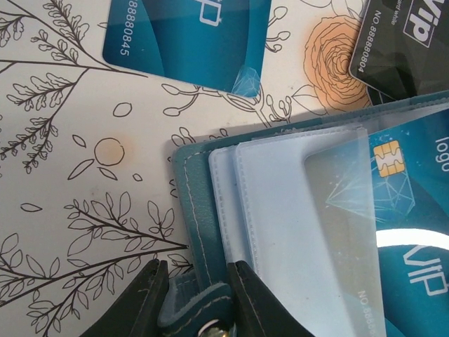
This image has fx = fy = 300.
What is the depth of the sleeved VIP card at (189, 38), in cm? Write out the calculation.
True size ~ 5.4 cm
Edge pixels: (107, 27), (264, 49)
Size in the image = sqrt((264 - 107)**2 + (49 - 27)**2) = 159 px
Depth = focal length * true size / size in the image = 300 * 5.4 / 159 = 10.2 cm
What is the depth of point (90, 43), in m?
0.093
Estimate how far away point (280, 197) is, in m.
0.100
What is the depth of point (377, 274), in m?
0.108
